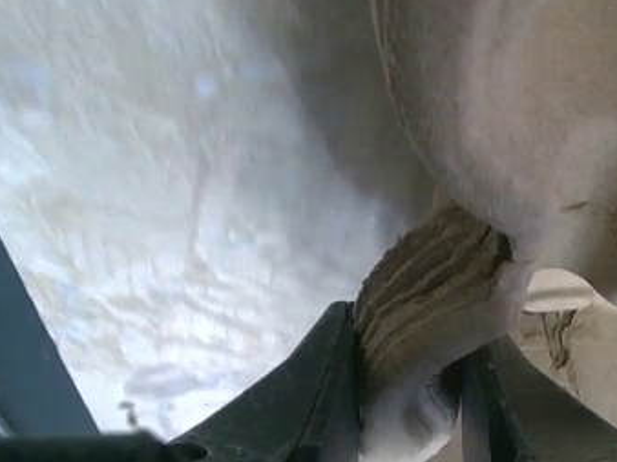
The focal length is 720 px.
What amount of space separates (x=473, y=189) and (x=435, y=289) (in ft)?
0.091

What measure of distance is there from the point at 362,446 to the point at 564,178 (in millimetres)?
65

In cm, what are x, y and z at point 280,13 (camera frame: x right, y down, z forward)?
(-0.5, -3.7, 12.4)

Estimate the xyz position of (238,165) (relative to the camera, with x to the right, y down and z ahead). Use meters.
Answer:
(-0.014, -0.014, 0.154)

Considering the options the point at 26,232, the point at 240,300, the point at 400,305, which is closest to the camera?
the point at 400,305

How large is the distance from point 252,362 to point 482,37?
164 millimetres

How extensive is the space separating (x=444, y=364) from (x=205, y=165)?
0.225 feet

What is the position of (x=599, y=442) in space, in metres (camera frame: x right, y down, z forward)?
(0.030, 0.022, 0.072)

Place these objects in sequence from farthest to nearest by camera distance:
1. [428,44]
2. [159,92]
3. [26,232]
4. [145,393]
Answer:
[145,393] > [26,232] > [159,92] > [428,44]

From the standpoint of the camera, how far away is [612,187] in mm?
93

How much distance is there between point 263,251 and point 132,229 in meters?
0.031

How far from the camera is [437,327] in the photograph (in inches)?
4.31

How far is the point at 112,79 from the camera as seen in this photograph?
13.5 centimetres

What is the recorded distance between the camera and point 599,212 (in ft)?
0.315

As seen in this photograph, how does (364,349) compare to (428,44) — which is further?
(364,349)

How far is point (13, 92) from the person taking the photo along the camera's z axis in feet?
0.447

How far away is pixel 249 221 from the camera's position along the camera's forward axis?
17.0cm

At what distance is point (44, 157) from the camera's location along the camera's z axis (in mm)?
150

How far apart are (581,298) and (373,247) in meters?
0.053

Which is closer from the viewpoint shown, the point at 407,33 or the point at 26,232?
the point at 407,33

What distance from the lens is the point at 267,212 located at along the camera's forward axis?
0.168 m

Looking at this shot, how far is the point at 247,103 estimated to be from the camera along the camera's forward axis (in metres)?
0.140
